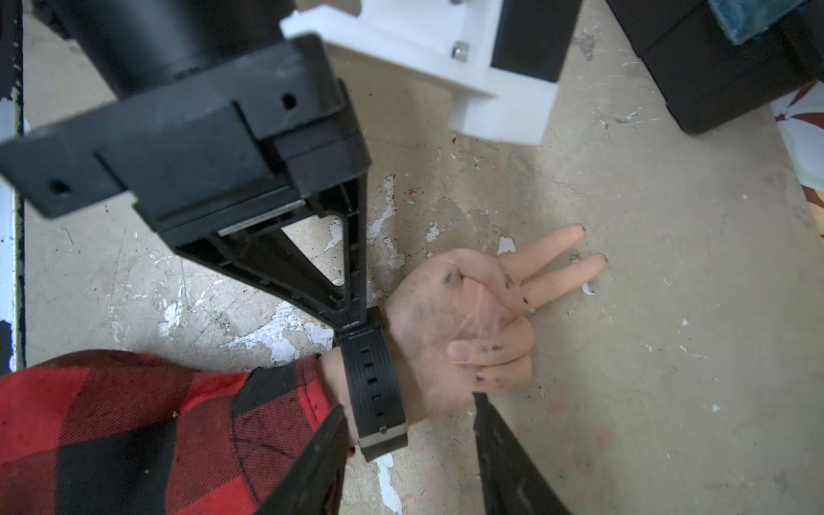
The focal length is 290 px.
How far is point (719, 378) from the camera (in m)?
0.26
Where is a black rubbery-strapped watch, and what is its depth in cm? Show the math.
Location: (367, 360)
Opposite edges: (348, 388), (397, 378)
Size in the image = √((397 - 348)² + (388 - 378)²) = 50 px
True size ≈ 2.2 cm
Depth = focal length × true size / size in the image = 290 × 2.2 / 50 = 12.8 cm
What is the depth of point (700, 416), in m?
0.25
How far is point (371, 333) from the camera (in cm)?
14.2
